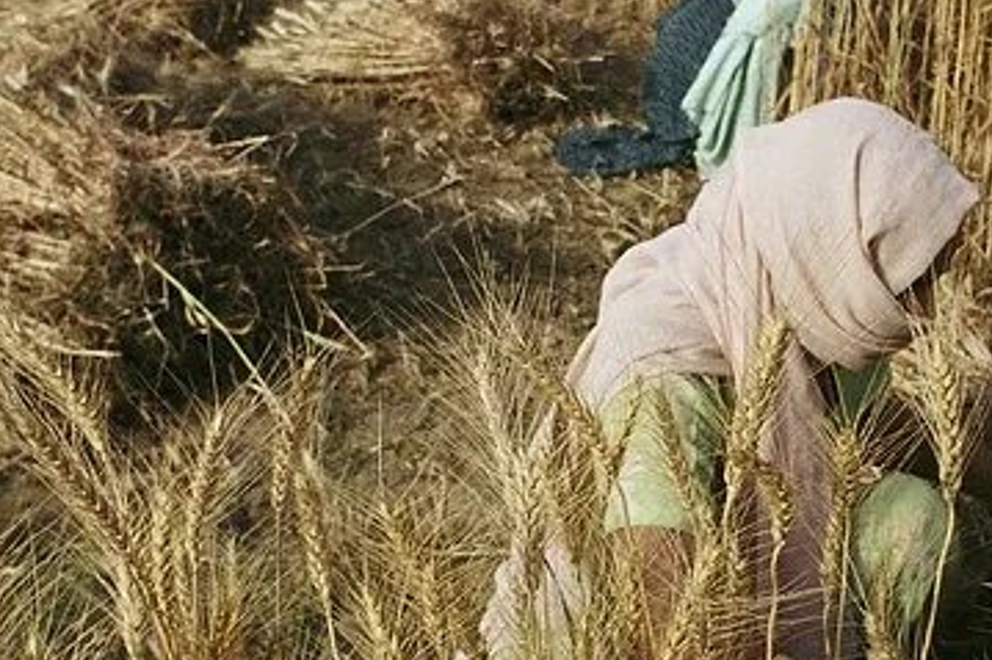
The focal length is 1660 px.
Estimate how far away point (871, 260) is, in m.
2.069
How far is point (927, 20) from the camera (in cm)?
319.1
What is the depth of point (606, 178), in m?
4.078
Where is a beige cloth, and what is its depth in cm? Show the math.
Pixel: (750, 274)
Endpoints: (507, 647), (880, 106)
Span in pixels = sqrt((880 - 507)^2 + (647 - 106)^2) = 657 px
Physical span ≈ 81.4 cm
Depth = focal length * physical span / span in pixels = 1660 * 81.4 / 657 = 205.7 cm
